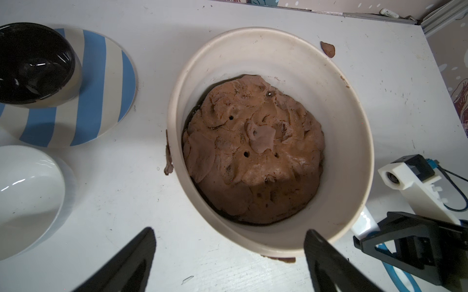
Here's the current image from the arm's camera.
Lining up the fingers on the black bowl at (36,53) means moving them 29 cm left and 9 cm up.
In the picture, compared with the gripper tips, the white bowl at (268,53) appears higher.
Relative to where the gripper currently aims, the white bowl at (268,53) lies 5 cm right and 9 cm up.
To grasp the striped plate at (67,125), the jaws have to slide left.
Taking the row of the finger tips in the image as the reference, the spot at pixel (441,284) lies below it.
